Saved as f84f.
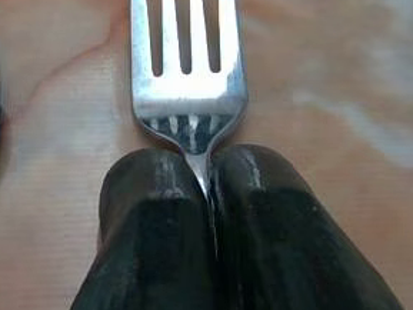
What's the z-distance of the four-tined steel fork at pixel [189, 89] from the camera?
roughly 124 mm

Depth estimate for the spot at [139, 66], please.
roughly 127 mm

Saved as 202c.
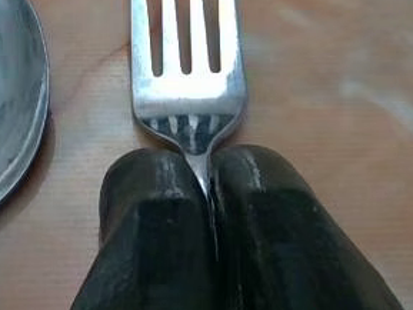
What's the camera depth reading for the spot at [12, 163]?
roughly 100 mm

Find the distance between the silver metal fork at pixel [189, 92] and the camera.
roughly 129 mm

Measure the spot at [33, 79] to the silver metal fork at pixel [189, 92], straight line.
roughly 36 mm

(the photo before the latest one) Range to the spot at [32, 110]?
roughly 120 mm

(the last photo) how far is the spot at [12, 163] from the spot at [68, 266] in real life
roughly 21 mm

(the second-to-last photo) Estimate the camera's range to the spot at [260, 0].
roughly 152 mm

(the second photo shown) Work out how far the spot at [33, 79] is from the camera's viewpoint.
roughly 107 mm

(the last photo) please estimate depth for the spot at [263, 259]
roughly 73 mm

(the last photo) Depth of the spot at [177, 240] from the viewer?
roughly 79 mm

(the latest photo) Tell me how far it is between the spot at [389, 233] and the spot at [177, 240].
roughly 55 mm

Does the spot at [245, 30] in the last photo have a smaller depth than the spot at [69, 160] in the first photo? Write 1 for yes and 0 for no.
0

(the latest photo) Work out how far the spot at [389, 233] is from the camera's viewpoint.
roughly 117 mm

